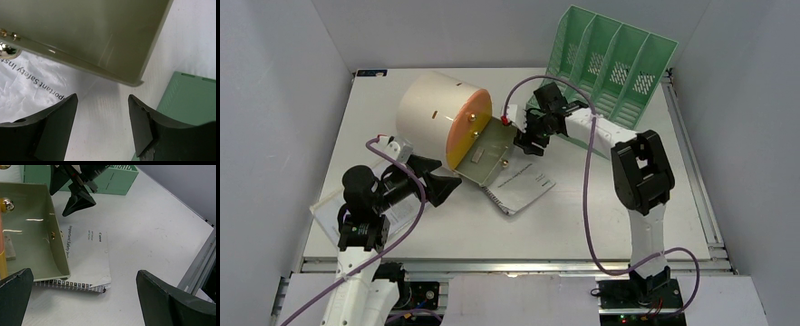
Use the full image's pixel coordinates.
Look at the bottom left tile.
1. my fingertips and the drawer located at x=30, y=231: how far apart?
A) 14.6cm
B) 30.8cm
B) 30.8cm
